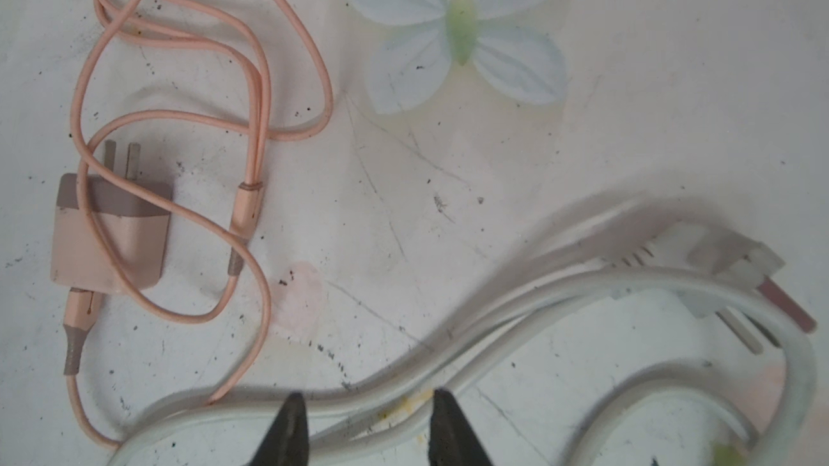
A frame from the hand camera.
Input: Give the along-axis distance from the fingertip plane to the pink charger plug @ (x=112, y=230). Reply in plain English.
Output: Counting only the direction the gripper points, the pink charger plug @ (x=112, y=230) is ahead of the jaw tips by 3.6in.
Input: Verify: TCP axis passes within 2in of the pink charger plug @ (x=112, y=230). Yes or no?
Output: No.
